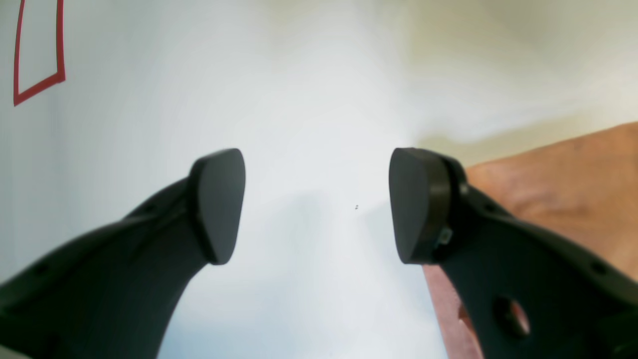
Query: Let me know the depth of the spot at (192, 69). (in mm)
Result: 210 mm
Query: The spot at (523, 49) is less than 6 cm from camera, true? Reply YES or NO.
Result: NO
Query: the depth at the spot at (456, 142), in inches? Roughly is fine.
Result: 6 in
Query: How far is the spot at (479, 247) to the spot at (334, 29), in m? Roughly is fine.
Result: 0.16 m
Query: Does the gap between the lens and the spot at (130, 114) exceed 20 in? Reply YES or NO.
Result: NO
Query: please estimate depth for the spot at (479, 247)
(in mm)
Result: 71 mm
